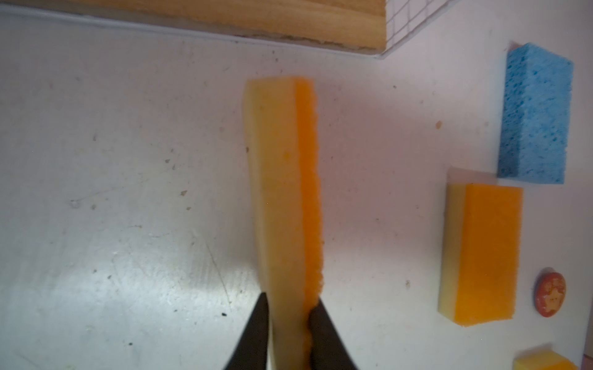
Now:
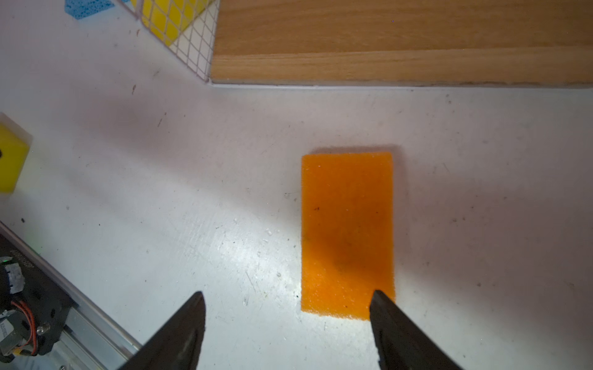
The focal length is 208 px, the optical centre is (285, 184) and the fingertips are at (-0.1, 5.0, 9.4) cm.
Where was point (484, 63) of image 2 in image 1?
[299, 15]
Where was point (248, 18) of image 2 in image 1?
out of view
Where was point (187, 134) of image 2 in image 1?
out of view
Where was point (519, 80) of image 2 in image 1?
[329, 40]
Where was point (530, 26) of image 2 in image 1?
out of view
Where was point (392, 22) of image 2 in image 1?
out of view
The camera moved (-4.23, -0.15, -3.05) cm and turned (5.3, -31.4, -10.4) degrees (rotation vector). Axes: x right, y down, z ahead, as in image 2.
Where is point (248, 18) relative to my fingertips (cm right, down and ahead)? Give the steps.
Same point in image 1: out of view, so can't triangulate
Estimated depth ≈ 18.9 cm
Right of the camera ≈ -3.3 cm
Down from the camera ≈ -14.1 cm
Offset = (right, down, depth) - fingertips = (-3.3, -14.1, 18.9) - (-0.1, 5.0, 9.4) = (-3.2, -19.1, 9.5) cm
Is that point where the fingertips would close? no
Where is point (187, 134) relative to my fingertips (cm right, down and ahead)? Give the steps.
Same point in image 1: out of view, so can't triangulate
Estimated depth ≈ 22.0 cm
Right of the camera ≈ -10.4 cm
Down from the camera ≈ -4.9 cm
Offset = (right, down, depth) - fingertips = (-10.4, -4.9, 22.0) - (-0.1, 5.0, 9.4) = (-10.3, -9.9, 12.6) cm
Is that point where the fingertips would close? no
